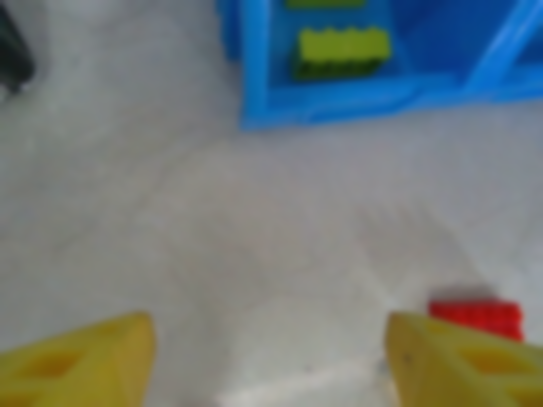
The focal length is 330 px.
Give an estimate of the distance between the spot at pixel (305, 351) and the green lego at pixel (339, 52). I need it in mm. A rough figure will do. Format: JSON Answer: {"estimate_mm": 210}
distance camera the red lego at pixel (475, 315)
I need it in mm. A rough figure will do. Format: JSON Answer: {"estimate_mm": 239}
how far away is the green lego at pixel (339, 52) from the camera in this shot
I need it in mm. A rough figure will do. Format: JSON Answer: {"estimate_mm": 224}
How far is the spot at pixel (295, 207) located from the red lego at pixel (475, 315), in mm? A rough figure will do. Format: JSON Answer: {"estimate_mm": 152}
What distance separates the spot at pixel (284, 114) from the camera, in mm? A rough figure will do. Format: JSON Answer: {"estimate_mm": 195}
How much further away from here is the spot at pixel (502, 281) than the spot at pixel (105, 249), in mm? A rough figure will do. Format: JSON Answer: {"estimate_mm": 49}
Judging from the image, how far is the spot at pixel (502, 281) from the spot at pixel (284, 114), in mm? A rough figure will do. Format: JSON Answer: {"estimate_mm": 230}
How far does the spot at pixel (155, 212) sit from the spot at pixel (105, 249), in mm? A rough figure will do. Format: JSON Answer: {"estimate_mm": 41}
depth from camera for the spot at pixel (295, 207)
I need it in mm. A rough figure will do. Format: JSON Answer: {"estimate_mm": 245}
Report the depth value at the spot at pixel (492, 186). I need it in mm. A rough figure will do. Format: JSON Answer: {"estimate_mm": 274}
